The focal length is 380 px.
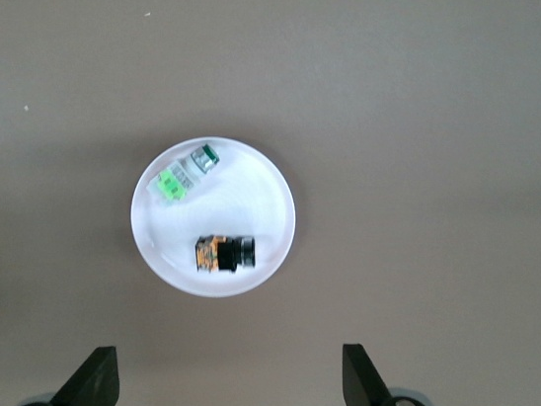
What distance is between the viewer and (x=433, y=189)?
44.7 centimetres

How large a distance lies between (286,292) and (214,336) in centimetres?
10.9

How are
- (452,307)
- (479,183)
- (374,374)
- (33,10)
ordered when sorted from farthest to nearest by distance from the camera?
(452,307)
(479,183)
(33,10)
(374,374)

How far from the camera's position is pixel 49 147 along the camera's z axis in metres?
0.417

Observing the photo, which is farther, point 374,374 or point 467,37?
point 467,37

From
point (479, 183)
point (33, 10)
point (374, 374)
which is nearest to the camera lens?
point (374, 374)

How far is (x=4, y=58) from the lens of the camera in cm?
39.4

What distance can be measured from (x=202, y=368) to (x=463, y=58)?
1.572 ft

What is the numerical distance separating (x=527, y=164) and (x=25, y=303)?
0.624 m

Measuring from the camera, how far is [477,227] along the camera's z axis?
460mm

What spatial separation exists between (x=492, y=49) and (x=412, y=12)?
3.76 inches

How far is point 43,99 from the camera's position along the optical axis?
1.330ft

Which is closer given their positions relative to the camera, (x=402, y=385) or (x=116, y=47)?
(x=116, y=47)

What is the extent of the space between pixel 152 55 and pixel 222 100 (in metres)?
0.086

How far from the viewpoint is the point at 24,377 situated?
484 millimetres

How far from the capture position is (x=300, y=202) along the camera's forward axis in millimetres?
445

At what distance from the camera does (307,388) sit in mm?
504

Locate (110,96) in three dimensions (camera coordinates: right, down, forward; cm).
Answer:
(-17.4, -11.5, 40.8)

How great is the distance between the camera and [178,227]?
44.5cm

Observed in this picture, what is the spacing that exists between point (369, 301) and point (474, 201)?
0.171 metres

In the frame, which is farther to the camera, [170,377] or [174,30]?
[170,377]

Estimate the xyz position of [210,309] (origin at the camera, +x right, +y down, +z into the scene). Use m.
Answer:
(-0.075, 0.134, 0.472)

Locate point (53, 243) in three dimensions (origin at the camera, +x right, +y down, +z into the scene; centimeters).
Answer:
(-25.9, 4.8, 44.3)
